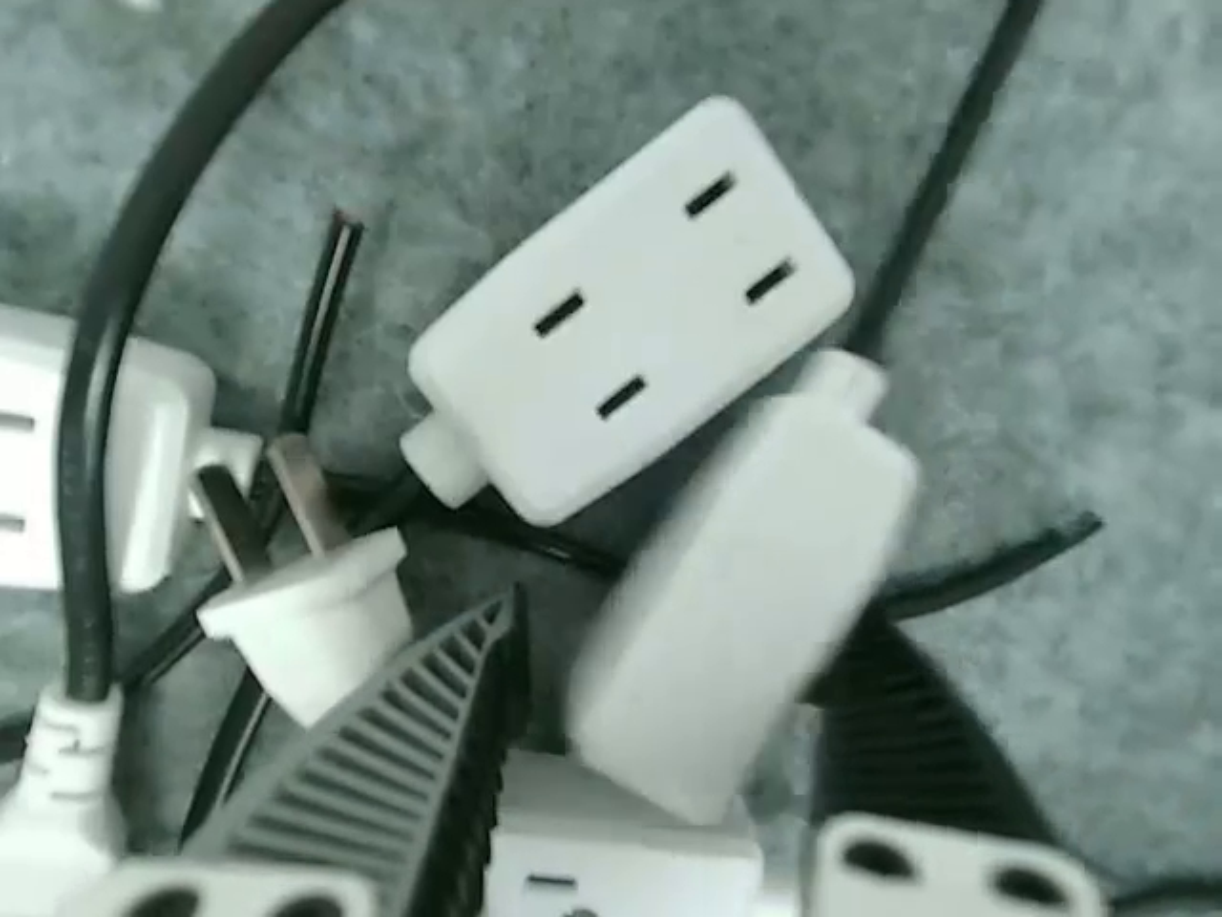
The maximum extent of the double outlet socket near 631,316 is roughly 0.057 m.
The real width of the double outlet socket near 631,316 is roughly 0.029 m.
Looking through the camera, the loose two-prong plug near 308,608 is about 0.101 m away.
